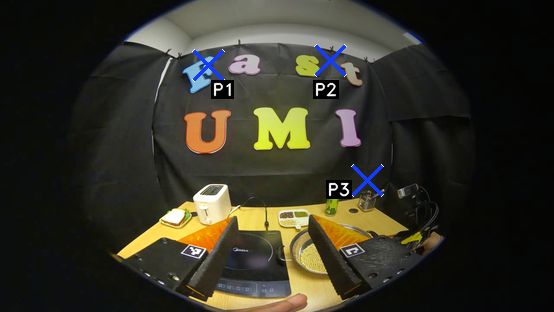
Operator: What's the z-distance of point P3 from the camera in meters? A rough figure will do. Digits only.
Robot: 0.85
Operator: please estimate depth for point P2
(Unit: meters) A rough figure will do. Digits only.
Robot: 0.80
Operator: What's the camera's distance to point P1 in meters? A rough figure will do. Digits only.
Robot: 0.72
